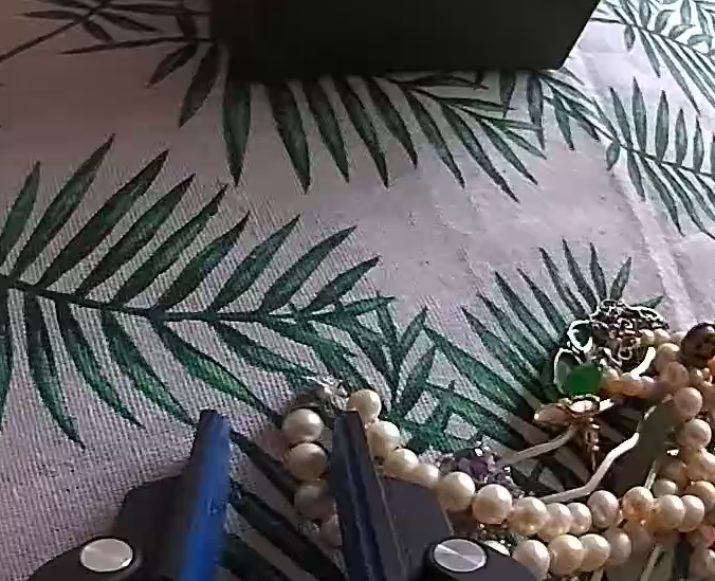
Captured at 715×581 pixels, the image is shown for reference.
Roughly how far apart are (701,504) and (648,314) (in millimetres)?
66

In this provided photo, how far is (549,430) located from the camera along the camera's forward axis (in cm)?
15.1

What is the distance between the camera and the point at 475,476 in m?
0.131

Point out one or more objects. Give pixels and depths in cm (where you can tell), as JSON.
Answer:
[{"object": "palm-leaf tablecloth", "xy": [70, 207], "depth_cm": 14.8}, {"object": "pearl strand", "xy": [310, 465]}]

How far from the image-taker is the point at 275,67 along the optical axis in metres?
0.182

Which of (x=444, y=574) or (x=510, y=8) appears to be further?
(x=510, y=8)

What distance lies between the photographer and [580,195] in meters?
0.199

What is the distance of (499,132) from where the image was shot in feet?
0.670

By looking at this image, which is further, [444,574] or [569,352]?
[569,352]

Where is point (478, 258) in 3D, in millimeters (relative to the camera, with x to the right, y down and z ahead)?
(33, -8, 173)

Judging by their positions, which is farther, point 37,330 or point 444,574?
point 37,330

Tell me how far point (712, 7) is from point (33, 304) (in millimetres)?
405

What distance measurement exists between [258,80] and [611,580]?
16.6cm

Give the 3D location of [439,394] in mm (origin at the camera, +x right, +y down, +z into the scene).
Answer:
(19, 24, 149)

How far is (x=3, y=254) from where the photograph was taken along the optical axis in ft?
0.447

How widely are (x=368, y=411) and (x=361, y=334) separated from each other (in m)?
0.022

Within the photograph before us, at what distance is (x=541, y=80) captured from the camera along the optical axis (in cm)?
22.8

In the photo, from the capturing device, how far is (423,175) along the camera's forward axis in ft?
0.603
